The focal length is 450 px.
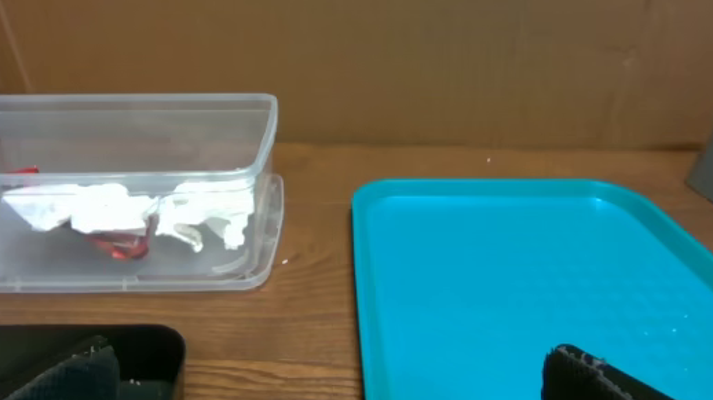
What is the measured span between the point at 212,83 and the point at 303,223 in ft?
0.852

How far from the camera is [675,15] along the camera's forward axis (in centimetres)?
54.3

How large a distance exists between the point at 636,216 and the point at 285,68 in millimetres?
429

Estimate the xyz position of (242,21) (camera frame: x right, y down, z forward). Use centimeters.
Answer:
(-13.9, -21.7, 53.8)

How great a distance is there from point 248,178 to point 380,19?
321mm

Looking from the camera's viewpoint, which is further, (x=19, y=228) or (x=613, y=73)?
(x=613, y=73)

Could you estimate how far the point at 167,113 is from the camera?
1.438ft

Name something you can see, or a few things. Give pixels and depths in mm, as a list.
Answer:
- crumpled white napkin (127,210): 314 mm
- large teal tray (538,286): 373 mm

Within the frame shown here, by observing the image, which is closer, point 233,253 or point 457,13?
point 233,253

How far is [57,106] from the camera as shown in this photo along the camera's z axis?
43.2cm

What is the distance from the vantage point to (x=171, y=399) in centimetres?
23.5

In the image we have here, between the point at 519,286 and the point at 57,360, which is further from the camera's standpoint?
the point at 519,286

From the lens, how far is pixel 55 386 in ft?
0.234

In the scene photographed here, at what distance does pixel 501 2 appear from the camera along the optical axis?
1.730ft

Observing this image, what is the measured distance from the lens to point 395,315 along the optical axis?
1.105 ft

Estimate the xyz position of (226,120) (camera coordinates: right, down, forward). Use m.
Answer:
(-0.131, -0.080, 0.444)

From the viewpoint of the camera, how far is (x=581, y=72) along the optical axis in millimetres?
573

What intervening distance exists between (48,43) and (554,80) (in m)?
0.646
